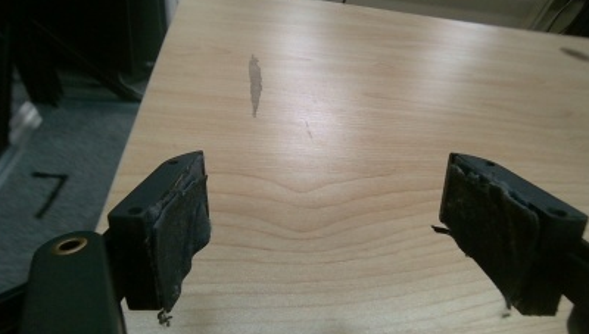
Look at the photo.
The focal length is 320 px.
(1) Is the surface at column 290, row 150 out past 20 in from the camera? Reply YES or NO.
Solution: NO.
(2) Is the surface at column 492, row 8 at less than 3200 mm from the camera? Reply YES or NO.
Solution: YES.
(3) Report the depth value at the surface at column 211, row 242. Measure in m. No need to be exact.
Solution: 0.14 m.
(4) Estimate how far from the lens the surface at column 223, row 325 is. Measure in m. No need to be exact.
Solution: 0.11 m.
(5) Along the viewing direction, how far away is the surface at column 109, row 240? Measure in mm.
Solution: 64 mm.
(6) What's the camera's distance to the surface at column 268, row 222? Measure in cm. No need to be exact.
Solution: 15 cm.
